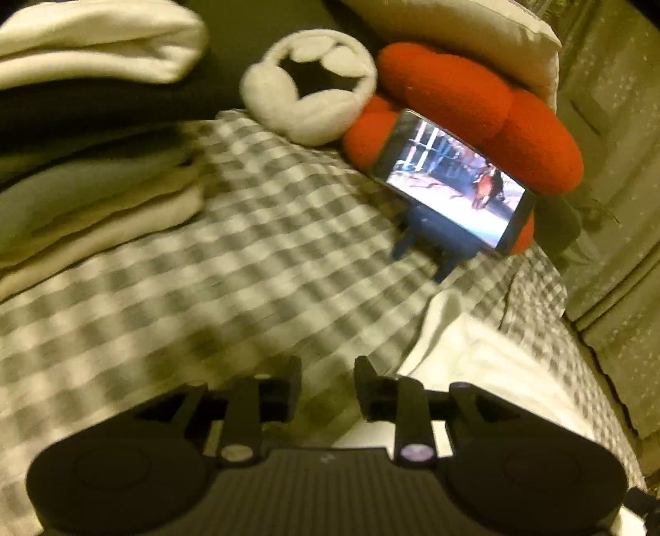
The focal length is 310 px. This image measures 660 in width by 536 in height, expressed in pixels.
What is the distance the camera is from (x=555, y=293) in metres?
0.509

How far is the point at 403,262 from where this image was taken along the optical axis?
11.46 inches

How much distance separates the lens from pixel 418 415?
80mm

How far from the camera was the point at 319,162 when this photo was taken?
0.324 metres

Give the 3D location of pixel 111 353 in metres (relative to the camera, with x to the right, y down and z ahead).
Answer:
(-0.117, 0.034, 0.137)

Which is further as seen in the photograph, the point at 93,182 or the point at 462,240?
the point at 462,240

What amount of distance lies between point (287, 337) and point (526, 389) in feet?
0.684

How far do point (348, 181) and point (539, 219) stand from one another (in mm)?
440

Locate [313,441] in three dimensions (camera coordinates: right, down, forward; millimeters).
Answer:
(-7, 82, 155)

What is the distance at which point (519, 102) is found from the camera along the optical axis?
0.853 ft

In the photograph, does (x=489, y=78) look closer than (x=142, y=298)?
No

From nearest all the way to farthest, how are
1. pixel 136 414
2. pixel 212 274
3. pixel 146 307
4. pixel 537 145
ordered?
pixel 136 414
pixel 146 307
pixel 212 274
pixel 537 145

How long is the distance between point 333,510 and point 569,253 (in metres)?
1.412

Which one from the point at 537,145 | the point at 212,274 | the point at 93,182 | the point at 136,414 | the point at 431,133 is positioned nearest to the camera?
the point at 136,414

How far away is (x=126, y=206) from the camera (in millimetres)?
164

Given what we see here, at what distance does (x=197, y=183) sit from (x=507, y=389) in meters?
0.290

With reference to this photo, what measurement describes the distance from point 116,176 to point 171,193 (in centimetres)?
5.9

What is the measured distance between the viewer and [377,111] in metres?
0.357

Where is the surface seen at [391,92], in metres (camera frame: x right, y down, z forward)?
(0.091, -0.278, 0.362)

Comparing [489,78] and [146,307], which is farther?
[489,78]

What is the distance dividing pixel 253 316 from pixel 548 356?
31.0 cm

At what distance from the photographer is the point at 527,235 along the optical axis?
380 millimetres

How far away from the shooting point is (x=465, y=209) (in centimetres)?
25.8
